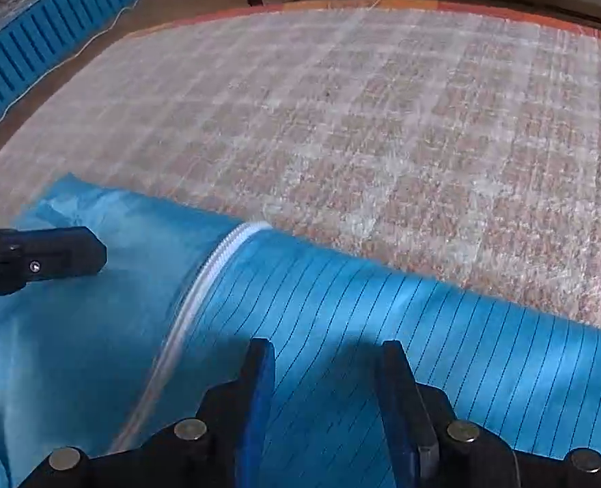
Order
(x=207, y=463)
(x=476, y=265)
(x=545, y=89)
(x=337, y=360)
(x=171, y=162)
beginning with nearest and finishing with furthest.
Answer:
1. (x=207, y=463)
2. (x=337, y=360)
3. (x=476, y=265)
4. (x=545, y=89)
5. (x=171, y=162)

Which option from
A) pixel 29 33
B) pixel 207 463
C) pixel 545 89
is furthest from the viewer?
pixel 29 33

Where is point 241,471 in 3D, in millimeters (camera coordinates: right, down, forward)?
(-12, 43, 71)

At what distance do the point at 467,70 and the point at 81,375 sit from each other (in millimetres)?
274

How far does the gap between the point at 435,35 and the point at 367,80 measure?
0.250 feet

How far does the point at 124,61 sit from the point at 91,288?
37.4 cm

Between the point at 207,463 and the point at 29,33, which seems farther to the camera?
the point at 29,33

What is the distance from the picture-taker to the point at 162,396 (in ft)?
0.457

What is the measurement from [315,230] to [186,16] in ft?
4.710

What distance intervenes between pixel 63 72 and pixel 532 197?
1.671 metres

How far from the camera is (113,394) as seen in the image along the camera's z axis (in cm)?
14.5

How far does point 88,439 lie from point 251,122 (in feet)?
0.674

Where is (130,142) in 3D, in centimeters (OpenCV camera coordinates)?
(-13.1, -7.8, 30.0)

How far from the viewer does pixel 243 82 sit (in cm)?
29.9

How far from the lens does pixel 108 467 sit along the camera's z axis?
70 millimetres

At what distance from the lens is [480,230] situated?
172 mm

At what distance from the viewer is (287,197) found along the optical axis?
0.213m

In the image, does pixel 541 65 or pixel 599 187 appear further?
pixel 541 65

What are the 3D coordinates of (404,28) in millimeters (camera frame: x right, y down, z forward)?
(80, -169, 292)

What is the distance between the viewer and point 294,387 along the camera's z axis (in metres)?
0.129

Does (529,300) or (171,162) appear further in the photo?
(171,162)

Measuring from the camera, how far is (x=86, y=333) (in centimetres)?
16.3

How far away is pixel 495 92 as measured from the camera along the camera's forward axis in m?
0.223
